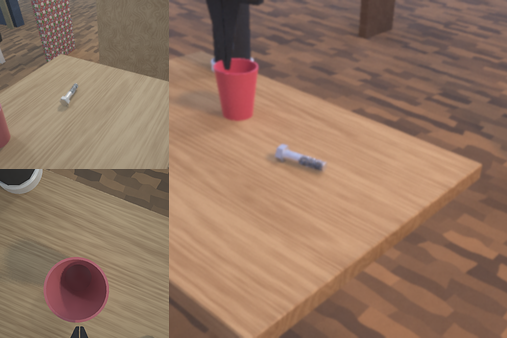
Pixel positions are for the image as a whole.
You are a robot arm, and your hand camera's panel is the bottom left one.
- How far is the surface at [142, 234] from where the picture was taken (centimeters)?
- 25.5 centimeters
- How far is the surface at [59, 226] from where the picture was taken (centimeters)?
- 25.3 centimeters
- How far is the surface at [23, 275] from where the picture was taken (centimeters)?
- 25.0 centimeters
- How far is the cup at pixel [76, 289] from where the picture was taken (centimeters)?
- 24.8 centimeters
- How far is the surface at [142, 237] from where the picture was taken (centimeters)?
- 25.5 centimeters
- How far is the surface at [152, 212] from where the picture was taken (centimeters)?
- 25.6 centimeters
